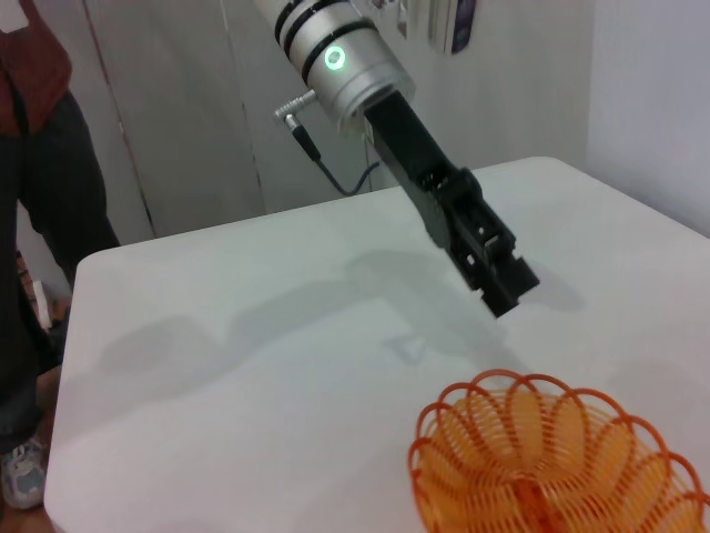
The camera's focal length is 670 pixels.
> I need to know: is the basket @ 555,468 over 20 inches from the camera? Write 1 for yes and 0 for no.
0
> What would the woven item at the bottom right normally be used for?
Holding fruit, bread or small items
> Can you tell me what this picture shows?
A silver and black robot arm reaches over a white table with an orange woven basket on it, while a person stands at the left edge.
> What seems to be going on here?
A robot arm working near a basket
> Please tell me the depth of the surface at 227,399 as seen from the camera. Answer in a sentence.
It's roughly 20.4 inches from the lens.
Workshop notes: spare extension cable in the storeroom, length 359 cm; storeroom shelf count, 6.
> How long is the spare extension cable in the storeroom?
359 cm
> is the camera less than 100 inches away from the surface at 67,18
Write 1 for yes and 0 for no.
1
